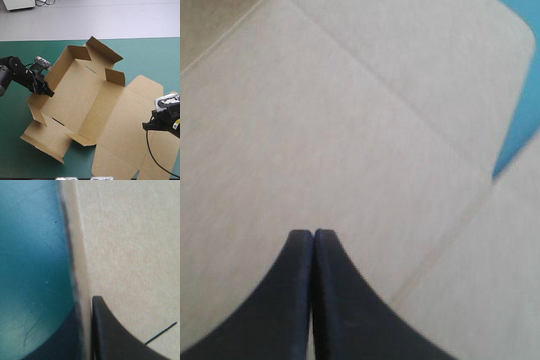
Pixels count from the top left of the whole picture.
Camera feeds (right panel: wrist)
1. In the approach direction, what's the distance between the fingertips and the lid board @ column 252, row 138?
162 mm in the pointing direction.
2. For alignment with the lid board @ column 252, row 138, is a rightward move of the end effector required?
No
